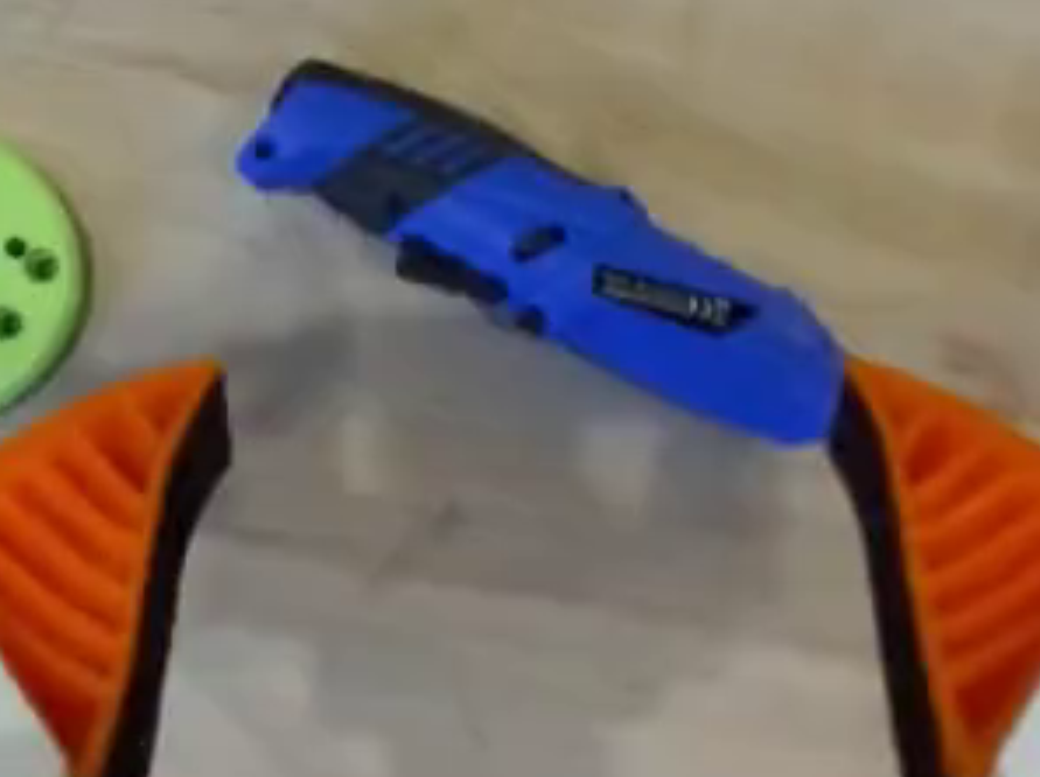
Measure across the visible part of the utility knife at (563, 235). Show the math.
Actual size ~ 4.8 cm
Endpoints: (519, 327), (590, 182)
Size in the image = sqrt((590 - 519)**2 + (327 - 182)**2) = 161 px
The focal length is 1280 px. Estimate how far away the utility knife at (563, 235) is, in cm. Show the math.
Distance from the camera = focal length * actual size / size in the image = 1280 * 4.8 / 161 = 38.2 cm
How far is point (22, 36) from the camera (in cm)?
39.0
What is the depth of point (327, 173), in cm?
37.3
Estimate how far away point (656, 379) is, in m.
0.382
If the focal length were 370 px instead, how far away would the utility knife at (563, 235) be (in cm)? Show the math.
Distance from the camera = focal length * actual size / size in the image = 370 * 4.8 / 161 = 11.0 cm
